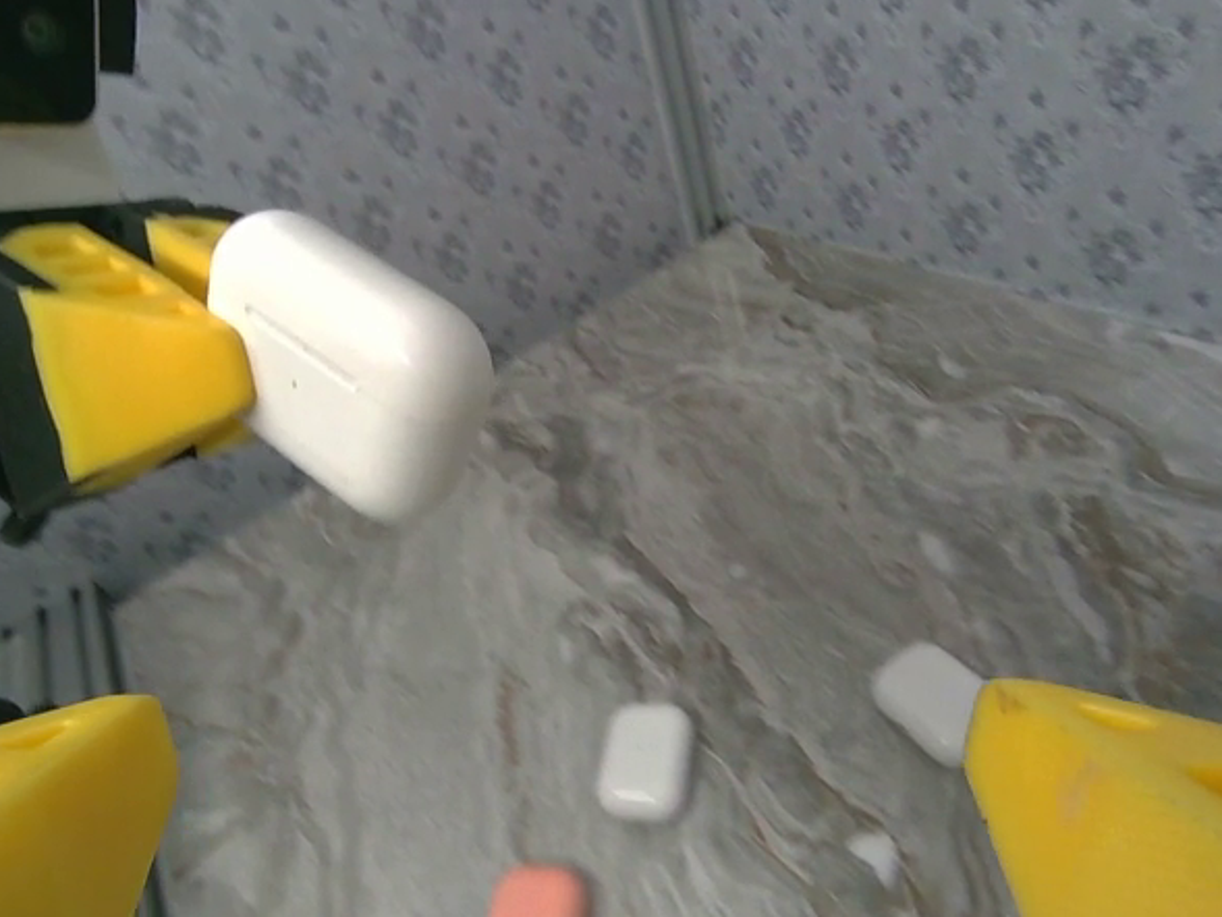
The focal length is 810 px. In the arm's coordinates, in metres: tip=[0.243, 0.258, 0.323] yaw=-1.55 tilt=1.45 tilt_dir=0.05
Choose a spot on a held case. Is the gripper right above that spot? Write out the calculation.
Held case: at (351, 357)
Spot straight below the gripper: below the image
Offset right in the image ≈ -0.031 m
Offset up in the image ≈ 0.060 m
Image right, in the arm's axes = (cos(yaw), sin(yaw)) = (cos(-1.55), sin(-1.55)) = (0.021, -1.000)
Image up, in the arm's axes = (-sin(yaw), cos(yaw)) = (1.000, 0.021)
Move = offset right × image right + offset up × image up = -0.031 × (0.021, -1.000) + 0.060 × (1.000, 0.021) = (0.059, 0.032) m
Goal = tip + move = (0.243, 0.258) + (0.059, 0.032) = (0.302, 0.290) m
Distance to move = √(0.059² + 0.032²) = 0.067 m
Lined up (within 0.02 m)? 0.067 ≥ 0.02, so no
